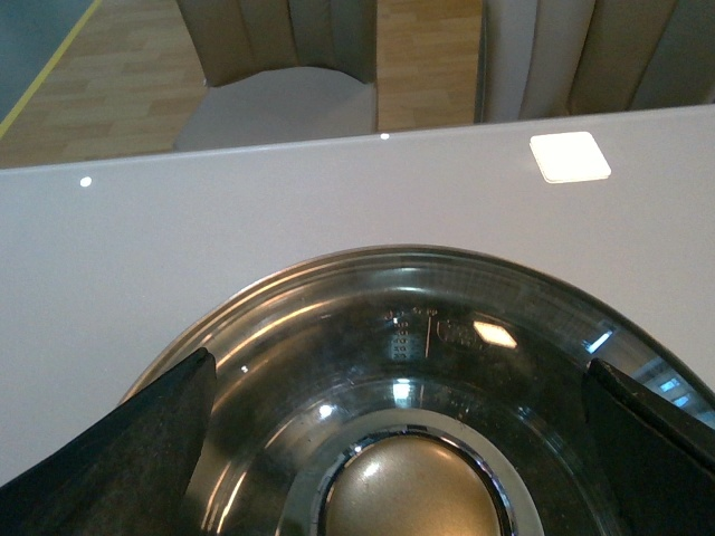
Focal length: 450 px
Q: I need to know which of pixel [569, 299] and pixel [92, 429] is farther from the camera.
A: Pixel [569, 299], I'd say.
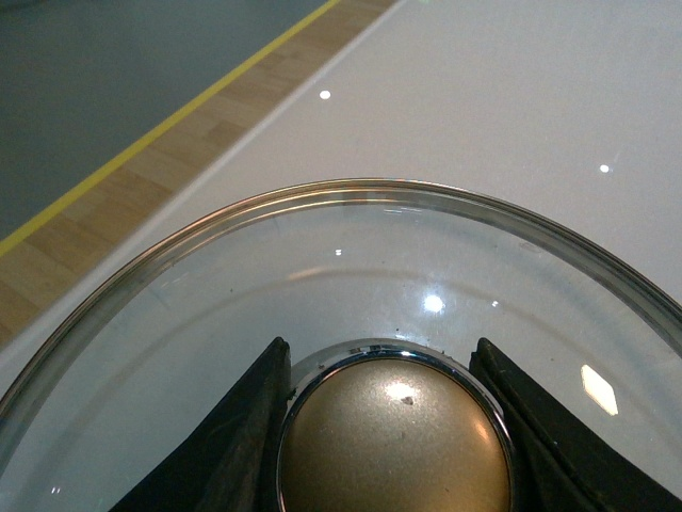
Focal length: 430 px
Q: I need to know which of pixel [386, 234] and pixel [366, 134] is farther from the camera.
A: Pixel [366, 134], I'd say.
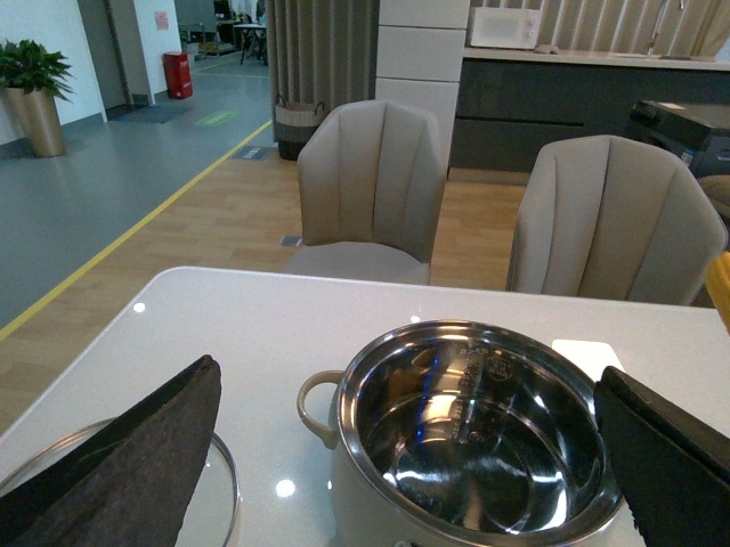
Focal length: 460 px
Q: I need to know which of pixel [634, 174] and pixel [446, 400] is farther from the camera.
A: Pixel [634, 174], I'd say.
